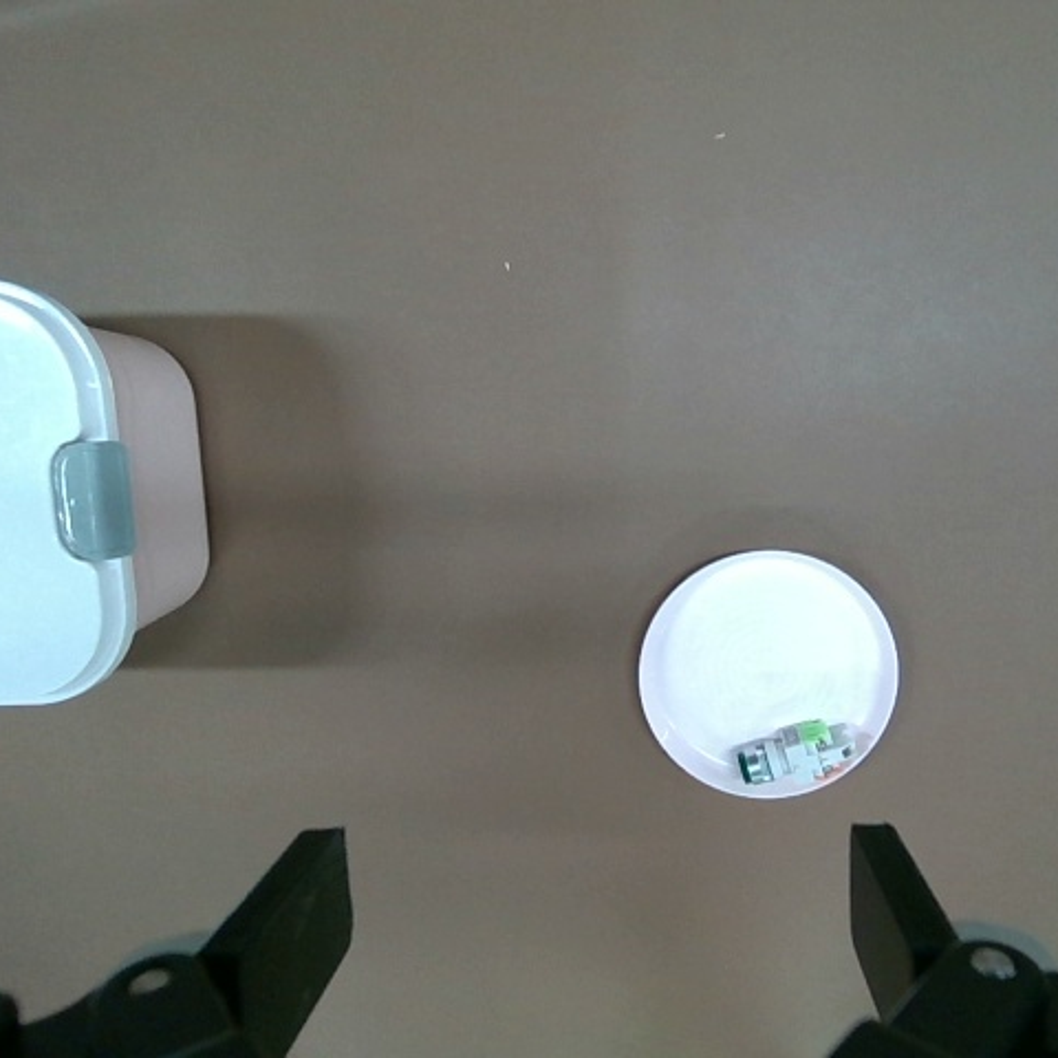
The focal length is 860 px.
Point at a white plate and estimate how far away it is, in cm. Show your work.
Position in the image: (770, 640)
Opposite edges: (640, 675), (898, 675)
Size in the image = 898 − 640 = 258 px
Actual size ≈ 18.5 cm
Depth = focal length × actual size ÷ size in the image = 860 × 18.5 ÷ 258 = 61.7 cm
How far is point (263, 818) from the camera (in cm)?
65.8
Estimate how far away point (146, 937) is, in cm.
67.8
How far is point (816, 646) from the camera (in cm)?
61.2
